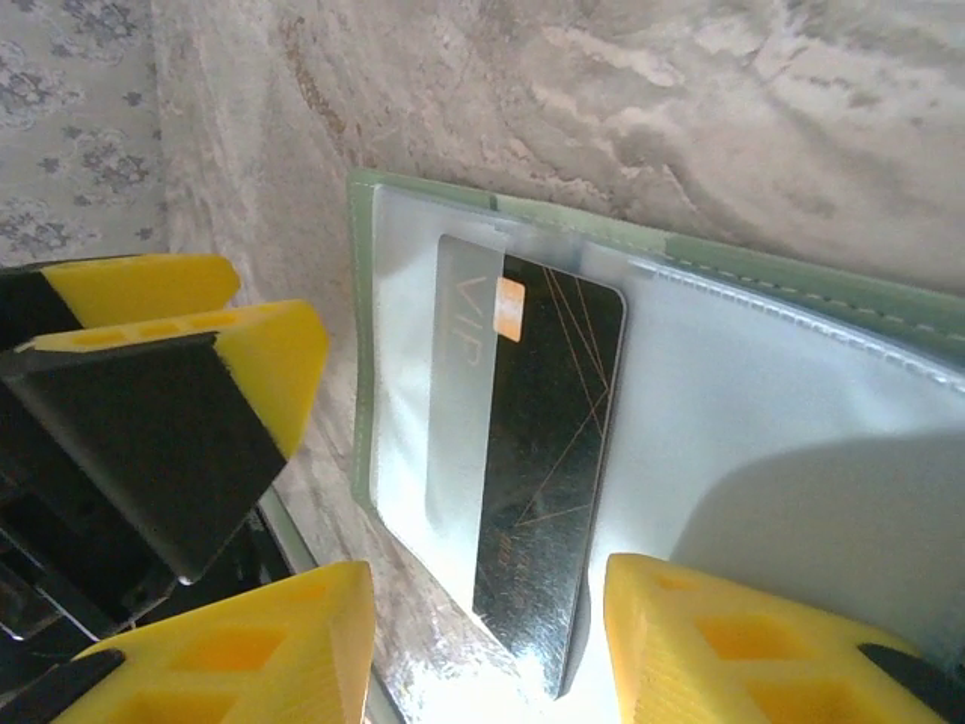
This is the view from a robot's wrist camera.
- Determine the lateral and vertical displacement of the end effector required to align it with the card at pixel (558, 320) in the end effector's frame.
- Shift 1.2 cm right and 3.3 cm up.
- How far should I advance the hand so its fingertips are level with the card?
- About 3.1 cm, forward only.
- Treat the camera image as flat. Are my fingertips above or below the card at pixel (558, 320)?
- The fingertips appear below the card at pixel (558, 320) in the camera image.
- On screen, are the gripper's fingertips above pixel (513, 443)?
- No.
